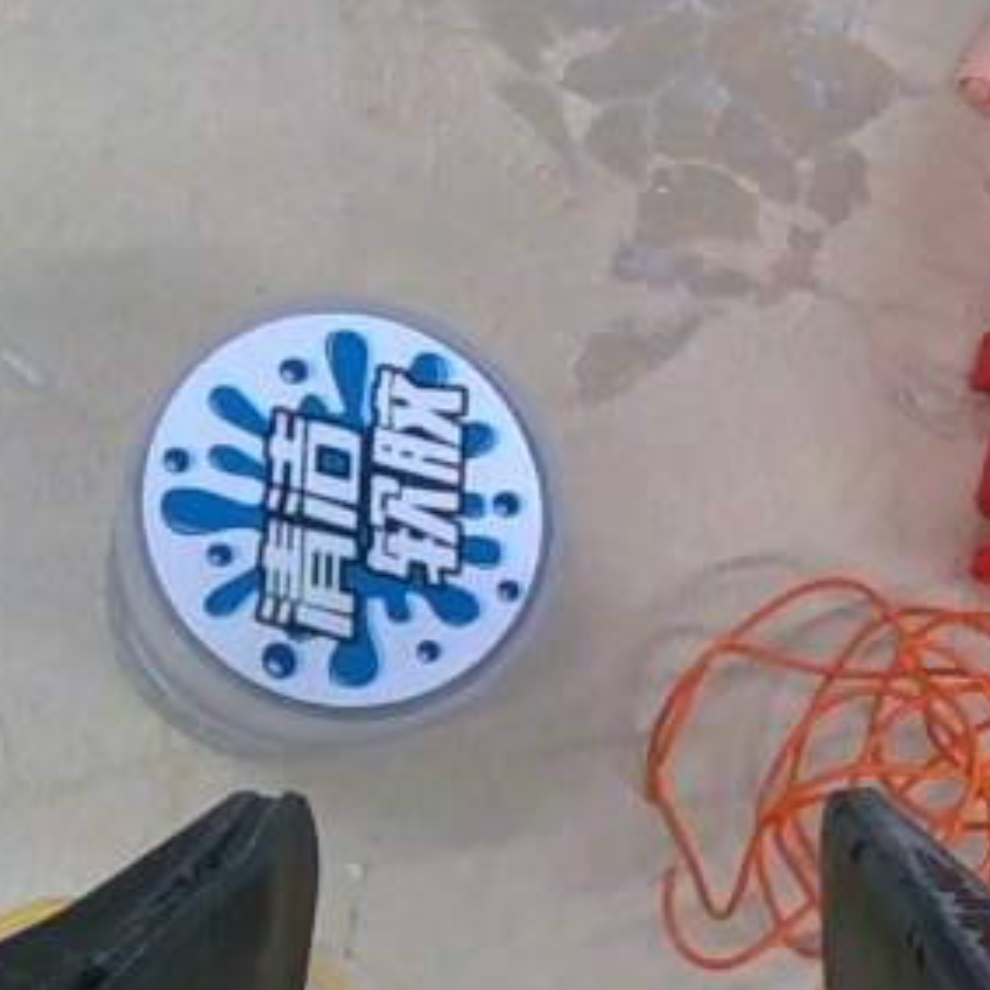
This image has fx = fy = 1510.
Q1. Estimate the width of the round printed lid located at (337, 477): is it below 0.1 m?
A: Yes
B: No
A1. A

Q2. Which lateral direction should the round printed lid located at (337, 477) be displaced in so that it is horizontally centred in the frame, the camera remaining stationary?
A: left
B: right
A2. B

